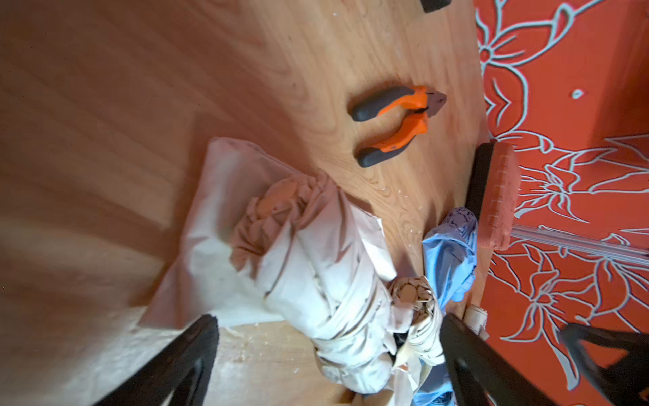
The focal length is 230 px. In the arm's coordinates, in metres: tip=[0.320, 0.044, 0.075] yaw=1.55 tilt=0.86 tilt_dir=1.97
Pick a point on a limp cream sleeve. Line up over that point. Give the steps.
Limp cream sleeve: at (197, 246)
Spot straight below the gripper: (305, 309)
Error right in the picture ≈ -0.034 m
Error up in the picture ≈ 0.029 m
Picture right, in the arm's axes = (cos(yaw), sin(yaw)) = (cos(1.55), sin(1.55)) = (0.021, 1.000)
Picture up, in the arm's axes = (-sin(yaw), cos(yaw)) = (-1.000, 0.021)
Move = error right · picture right + error up · picture up = -0.034 · (0.021, 1.000) + 0.029 · (-1.000, 0.021) = (-0.030, -0.033) m
New position = tip + move = (0.320, 0.044) + (-0.030, -0.033) = (0.290, 0.011) m
Distance to move = √((-0.030)² + (-0.033)²) = 0.045 m
Lined up before moving (within 0.02 m)? 0.045 ≥ 0.02, so no
